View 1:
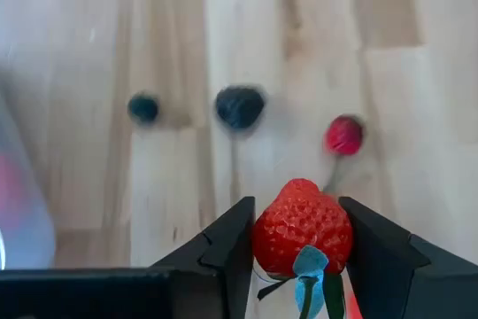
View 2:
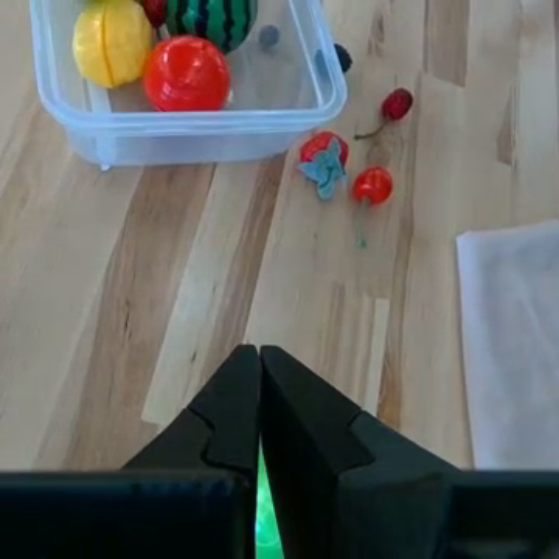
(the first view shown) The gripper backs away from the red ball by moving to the left.
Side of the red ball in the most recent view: left.
